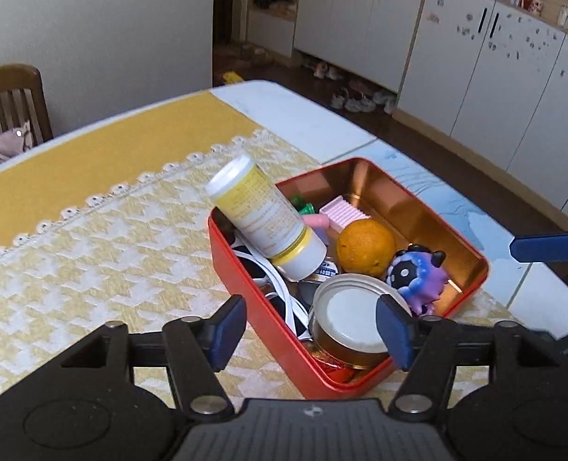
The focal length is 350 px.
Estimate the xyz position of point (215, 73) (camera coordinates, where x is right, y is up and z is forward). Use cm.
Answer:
(-51.8, 114.0, 234.1)

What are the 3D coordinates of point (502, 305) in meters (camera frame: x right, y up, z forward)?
(0.229, -0.082, 0.311)

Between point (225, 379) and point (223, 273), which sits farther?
point (223, 273)

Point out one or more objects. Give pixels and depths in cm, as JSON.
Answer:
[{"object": "white lid", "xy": [352, 318], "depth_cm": 24.5}, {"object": "red tin", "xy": [263, 318], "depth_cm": 24.3}, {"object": "yellow-and-white bottle", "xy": [263, 216], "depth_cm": 26.2}]

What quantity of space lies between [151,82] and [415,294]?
122.9cm

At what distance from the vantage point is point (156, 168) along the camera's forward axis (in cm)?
41.4

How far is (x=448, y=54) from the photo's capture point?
1601 millimetres

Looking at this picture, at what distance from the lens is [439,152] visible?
73.87 inches

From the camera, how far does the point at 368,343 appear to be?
0.746 feet

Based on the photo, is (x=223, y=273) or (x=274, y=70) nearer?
(x=223, y=273)

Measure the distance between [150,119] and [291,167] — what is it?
24.3 centimetres

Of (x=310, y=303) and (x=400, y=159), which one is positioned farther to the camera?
(x=400, y=159)

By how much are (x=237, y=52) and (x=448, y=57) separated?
1.77 m

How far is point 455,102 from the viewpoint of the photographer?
1.71 meters

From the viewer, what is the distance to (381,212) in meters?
0.37

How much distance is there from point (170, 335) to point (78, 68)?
46.75 inches

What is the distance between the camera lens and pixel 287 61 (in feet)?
8.49

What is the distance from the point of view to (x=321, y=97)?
2.22 m
